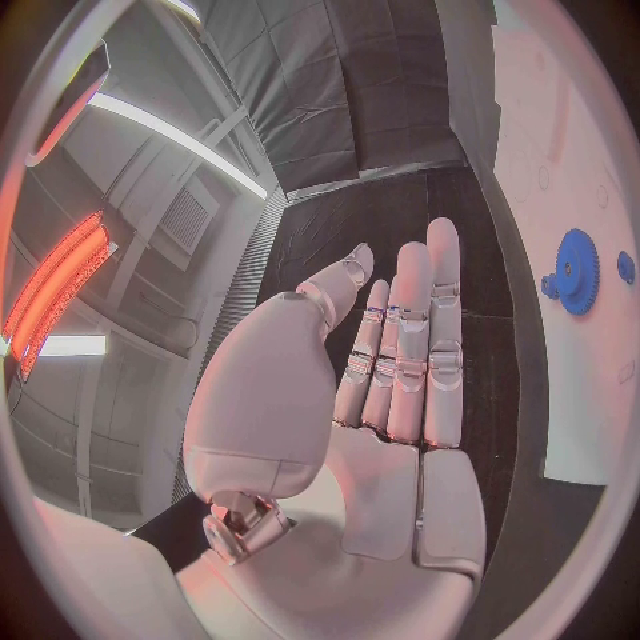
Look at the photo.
the spot at pixel (260, 207) vs the spot at pixel (316, 216) nearer camera: The spot at pixel (316, 216).
the spot at pixel (196, 367) depth estimate: 1.3 m.
real distance the spot at pixel (388, 152) to the spot at pixel (248, 276): 1.2 m.
camera depth of the spot at pixel (248, 276): 1.3 m.
range to the spot at pixel (403, 163): 1.0 m.
